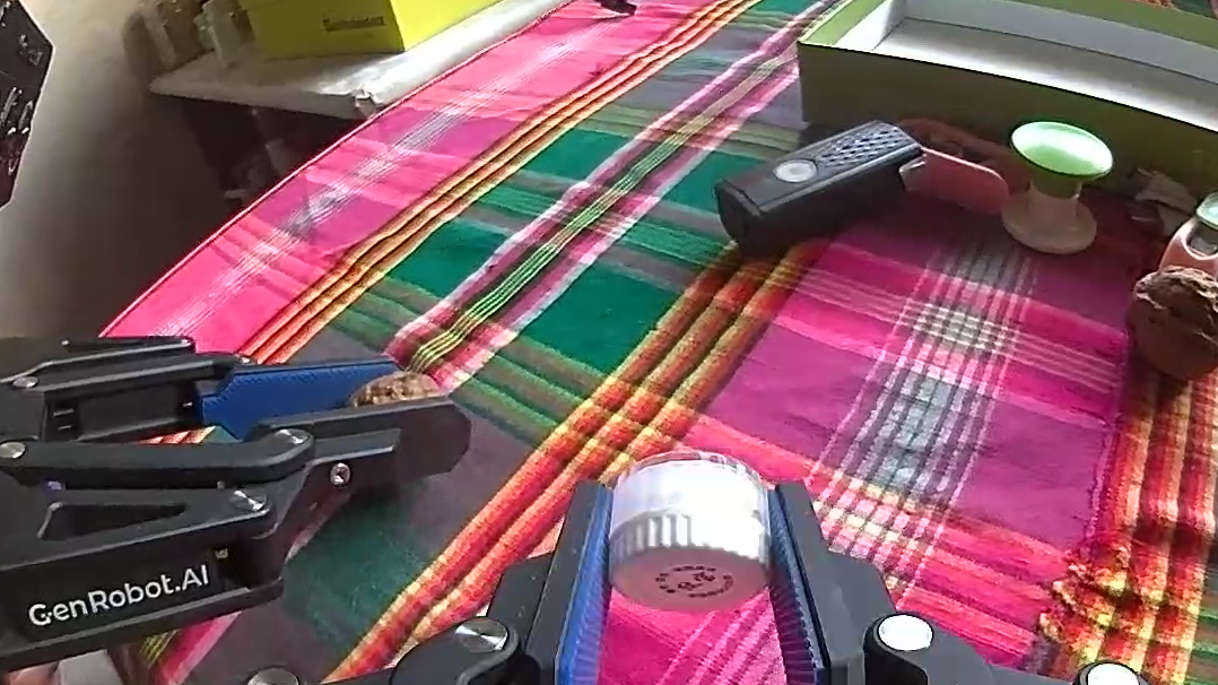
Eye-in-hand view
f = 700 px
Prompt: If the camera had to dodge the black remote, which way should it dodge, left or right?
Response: Left.

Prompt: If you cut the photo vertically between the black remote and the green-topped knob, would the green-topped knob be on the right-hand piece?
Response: Yes.

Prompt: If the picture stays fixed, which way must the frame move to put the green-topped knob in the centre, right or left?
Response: Right.

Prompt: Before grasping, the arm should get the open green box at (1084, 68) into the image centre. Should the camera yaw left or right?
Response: Right.

